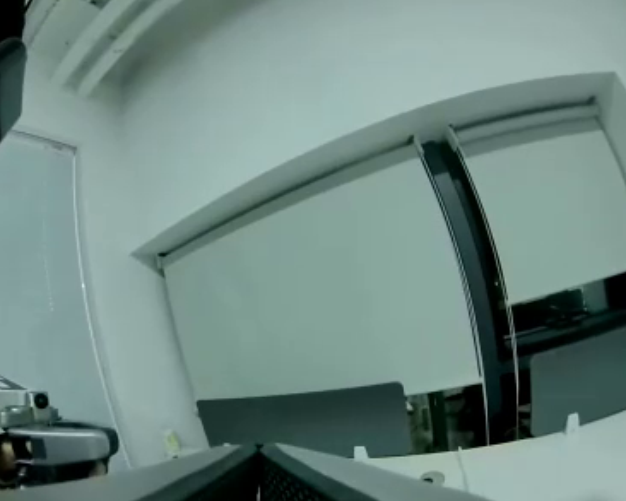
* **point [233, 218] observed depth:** 43.6 inches
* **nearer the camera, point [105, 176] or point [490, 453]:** point [490, 453]
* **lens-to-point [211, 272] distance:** 43.6 inches
